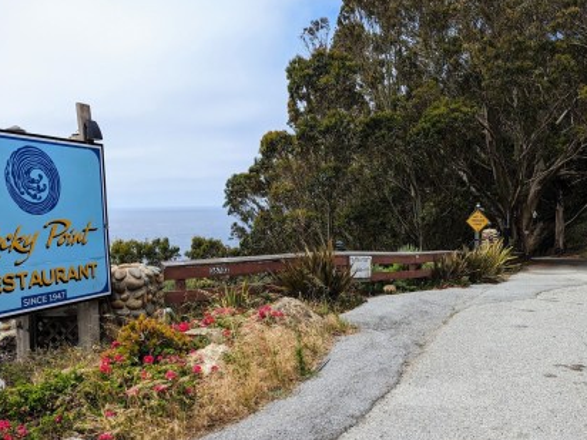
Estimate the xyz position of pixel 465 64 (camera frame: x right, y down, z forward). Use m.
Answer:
(7.58, -6.86, 23.47)

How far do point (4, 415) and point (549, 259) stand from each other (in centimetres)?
2507

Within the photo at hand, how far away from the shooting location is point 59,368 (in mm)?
6260

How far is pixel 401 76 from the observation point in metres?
25.5

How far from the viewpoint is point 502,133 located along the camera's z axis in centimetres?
2502

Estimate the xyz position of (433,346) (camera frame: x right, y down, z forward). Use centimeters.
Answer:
(183, 164, 702)

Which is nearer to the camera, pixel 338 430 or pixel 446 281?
pixel 338 430

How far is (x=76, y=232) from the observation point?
7.22m

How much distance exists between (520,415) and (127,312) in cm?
543

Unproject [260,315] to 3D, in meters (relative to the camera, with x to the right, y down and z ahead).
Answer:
(-0.42, 1.23, 7.19)

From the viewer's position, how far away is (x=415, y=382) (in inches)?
219

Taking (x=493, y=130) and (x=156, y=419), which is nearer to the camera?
(x=156, y=419)

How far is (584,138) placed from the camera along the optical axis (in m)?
23.8

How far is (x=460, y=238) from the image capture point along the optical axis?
25.5 metres

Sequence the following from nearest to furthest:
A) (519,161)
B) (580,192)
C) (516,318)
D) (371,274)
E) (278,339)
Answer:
1. (278,339)
2. (516,318)
3. (371,274)
4. (519,161)
5. (580,192)

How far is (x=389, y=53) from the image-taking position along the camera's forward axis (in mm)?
25800

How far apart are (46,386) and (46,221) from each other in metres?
2.76

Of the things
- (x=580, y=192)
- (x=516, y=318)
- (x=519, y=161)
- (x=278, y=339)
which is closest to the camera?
(x=278, y=339)

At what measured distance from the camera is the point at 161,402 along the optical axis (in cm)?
452

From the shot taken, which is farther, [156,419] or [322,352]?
[322,352]

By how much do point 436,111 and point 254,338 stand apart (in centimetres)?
1694

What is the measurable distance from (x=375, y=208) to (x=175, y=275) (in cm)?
1669

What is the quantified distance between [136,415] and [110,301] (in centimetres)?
380
